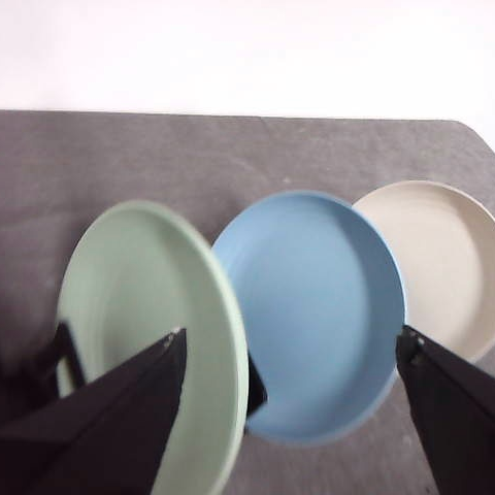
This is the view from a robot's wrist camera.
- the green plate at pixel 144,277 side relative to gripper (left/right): left
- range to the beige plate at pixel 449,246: 50.1 cm
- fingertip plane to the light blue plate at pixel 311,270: 26.2 cm
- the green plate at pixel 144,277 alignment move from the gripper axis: 10.6 cm to the left, 6.6 cm down
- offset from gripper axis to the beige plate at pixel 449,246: 16.6 cm to the right, 10.2 cm down
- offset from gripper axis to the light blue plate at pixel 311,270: 1.6 cm to the right, 9.0 cm down
